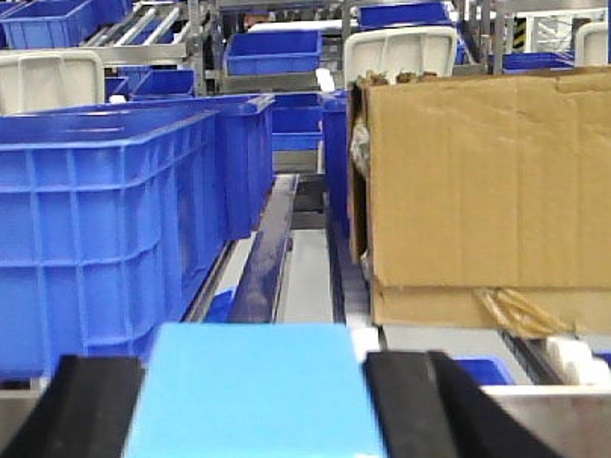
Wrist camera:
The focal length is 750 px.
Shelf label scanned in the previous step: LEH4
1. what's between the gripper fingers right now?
a plain light blue blocky shape
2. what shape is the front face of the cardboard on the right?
It's roughly rectangular.
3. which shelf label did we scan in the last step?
LEH4
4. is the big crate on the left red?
no, it's blue
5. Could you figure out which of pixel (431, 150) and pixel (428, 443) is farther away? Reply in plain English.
That would be pixel (431, 150).
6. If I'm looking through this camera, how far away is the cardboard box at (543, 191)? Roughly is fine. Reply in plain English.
That's 21in.
